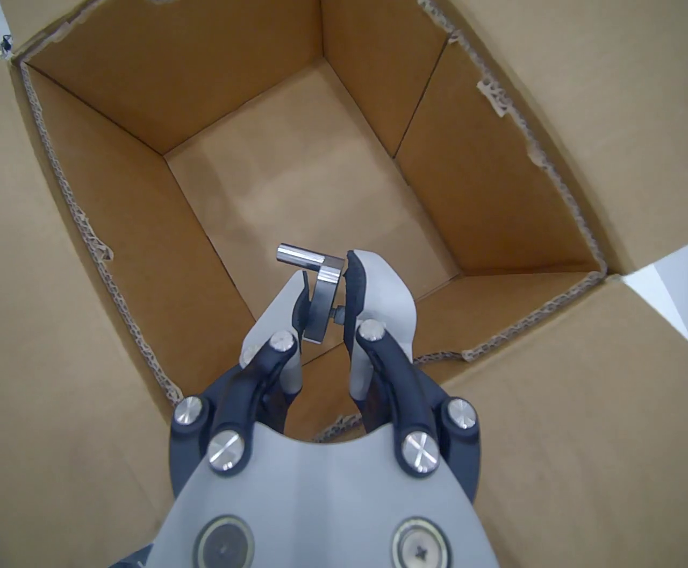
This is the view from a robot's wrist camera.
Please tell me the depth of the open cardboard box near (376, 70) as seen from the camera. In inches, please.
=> Close to 8.0 inches.
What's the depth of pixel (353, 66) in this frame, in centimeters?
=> It's about 23.3 centimeters away.
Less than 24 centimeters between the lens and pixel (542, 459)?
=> Yep.
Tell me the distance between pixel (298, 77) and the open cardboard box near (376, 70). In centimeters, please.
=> My estimate is 11.5 centimeters.
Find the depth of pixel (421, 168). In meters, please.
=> Approximately 0.231 meters.
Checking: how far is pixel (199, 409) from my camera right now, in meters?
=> Estimated at 0.071 meters.
